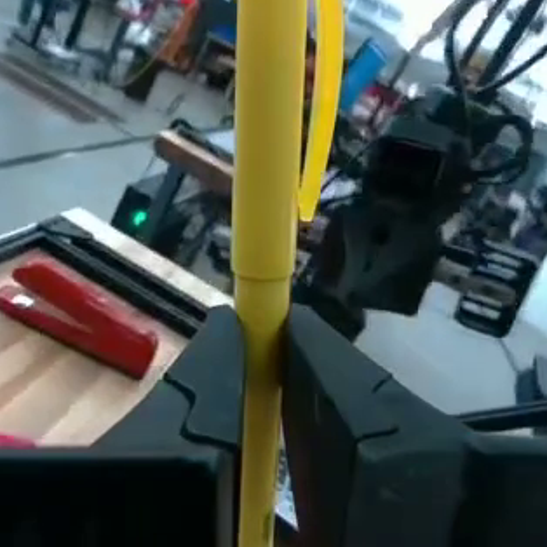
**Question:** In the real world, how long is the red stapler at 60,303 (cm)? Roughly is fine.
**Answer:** 17 cm

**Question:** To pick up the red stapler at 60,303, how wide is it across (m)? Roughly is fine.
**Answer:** 0.07 m

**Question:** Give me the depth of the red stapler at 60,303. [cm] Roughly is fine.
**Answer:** 59 cm

